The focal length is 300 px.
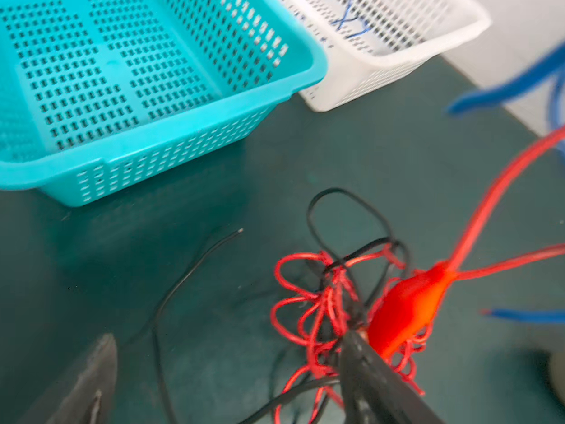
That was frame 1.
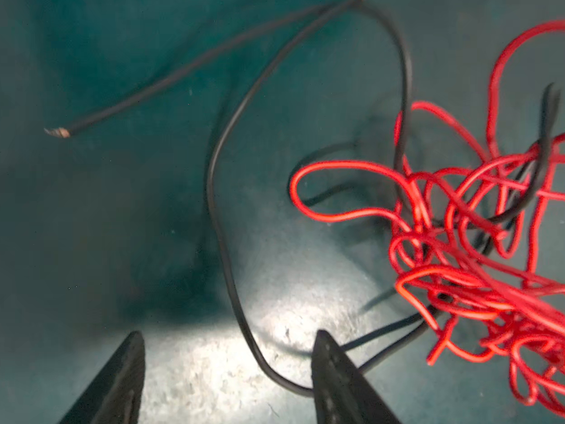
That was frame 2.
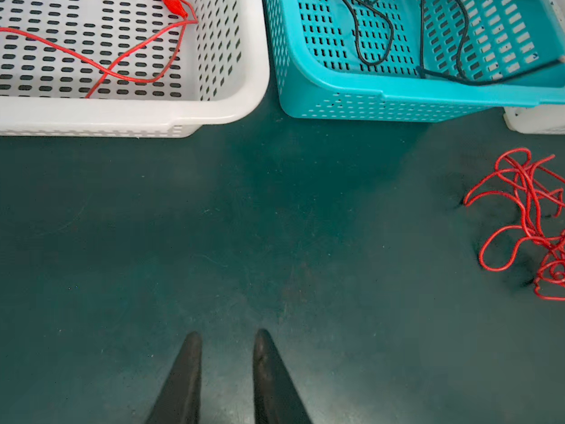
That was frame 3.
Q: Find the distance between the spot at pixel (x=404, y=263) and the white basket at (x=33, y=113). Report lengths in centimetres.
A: about 31.5 cm
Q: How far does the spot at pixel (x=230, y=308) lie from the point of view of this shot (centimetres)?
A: about 24.9 cm
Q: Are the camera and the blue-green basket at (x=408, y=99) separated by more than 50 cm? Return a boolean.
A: false
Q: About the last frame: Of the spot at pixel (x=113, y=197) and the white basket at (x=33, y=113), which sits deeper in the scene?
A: the spot at pixel (x=113, y=197)
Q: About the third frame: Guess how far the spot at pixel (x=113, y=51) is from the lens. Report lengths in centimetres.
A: about 24.8 cm
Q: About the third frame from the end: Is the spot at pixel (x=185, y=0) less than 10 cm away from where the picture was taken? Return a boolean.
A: false
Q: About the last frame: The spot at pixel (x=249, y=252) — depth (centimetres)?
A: about 26.4 cm
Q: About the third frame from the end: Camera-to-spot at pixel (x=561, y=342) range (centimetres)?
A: about 35.1 cm
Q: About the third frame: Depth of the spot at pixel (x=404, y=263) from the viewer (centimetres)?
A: about 31.9 cm
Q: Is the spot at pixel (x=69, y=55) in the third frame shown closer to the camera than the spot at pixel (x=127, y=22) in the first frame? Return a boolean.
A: true
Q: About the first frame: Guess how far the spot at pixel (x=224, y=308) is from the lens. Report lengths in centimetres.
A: about 24.1 cm
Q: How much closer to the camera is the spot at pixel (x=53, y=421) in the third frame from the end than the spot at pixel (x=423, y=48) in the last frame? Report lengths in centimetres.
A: 33.3 cm
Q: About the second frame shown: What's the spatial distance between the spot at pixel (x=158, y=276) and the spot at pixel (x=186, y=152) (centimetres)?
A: about 5.2 cm
